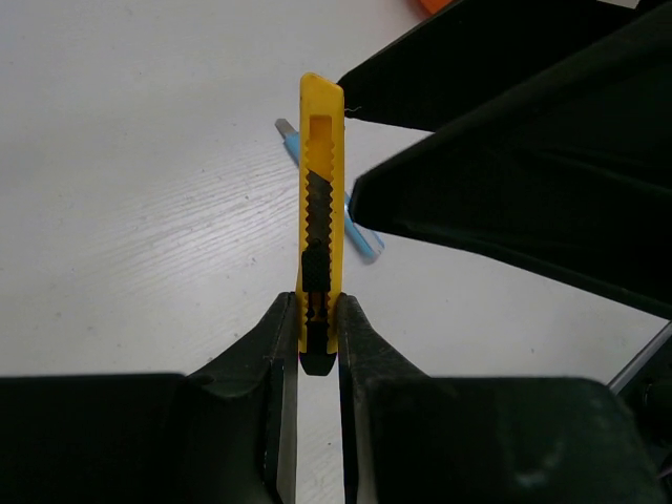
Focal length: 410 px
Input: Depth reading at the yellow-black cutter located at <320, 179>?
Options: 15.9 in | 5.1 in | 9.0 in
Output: 5.1 in
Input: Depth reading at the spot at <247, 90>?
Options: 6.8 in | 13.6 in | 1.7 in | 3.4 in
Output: 13.6 in
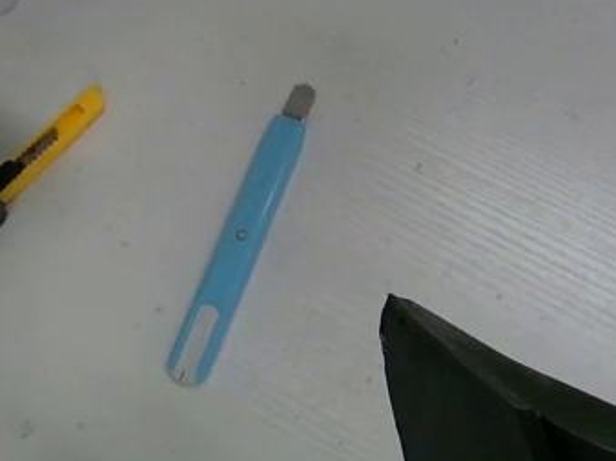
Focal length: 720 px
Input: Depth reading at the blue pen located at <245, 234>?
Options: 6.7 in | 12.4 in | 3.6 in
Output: 12.4 in
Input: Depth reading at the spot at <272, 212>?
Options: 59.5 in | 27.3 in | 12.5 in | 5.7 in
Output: 12.5 in
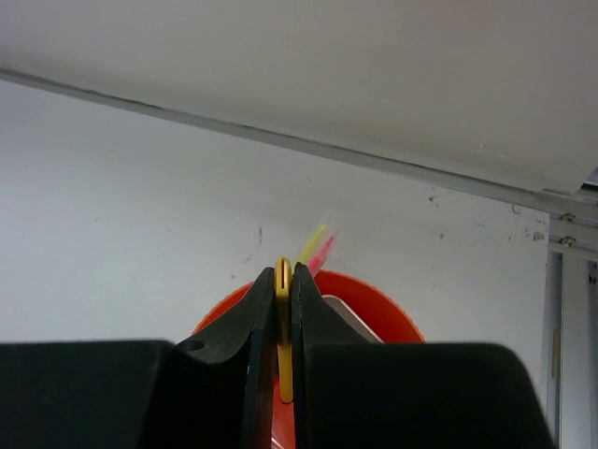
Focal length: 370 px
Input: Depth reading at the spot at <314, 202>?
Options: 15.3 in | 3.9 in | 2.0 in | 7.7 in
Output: 15.3 in
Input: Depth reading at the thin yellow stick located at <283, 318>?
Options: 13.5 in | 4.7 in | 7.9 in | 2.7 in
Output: 4.7 in
